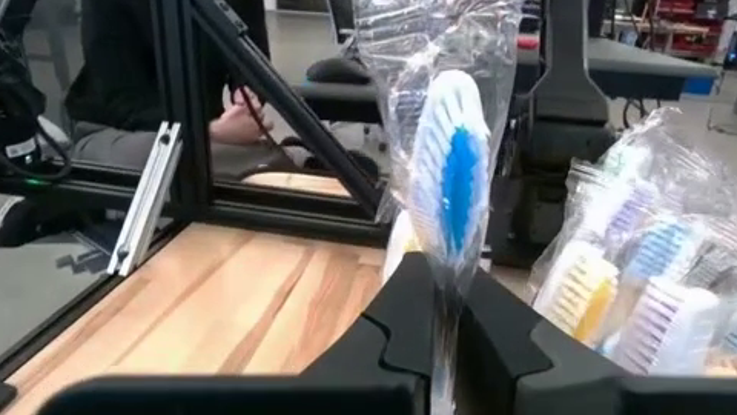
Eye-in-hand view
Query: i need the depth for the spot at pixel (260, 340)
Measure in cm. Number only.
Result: 37.6
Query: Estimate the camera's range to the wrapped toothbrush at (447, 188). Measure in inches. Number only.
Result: 3.5
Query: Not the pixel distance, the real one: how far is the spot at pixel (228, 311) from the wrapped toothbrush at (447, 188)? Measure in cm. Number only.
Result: 35.3
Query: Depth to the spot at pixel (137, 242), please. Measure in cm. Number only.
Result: 45.3
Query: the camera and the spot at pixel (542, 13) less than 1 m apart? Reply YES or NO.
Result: YES
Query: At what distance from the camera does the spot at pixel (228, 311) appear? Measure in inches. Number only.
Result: 16.0
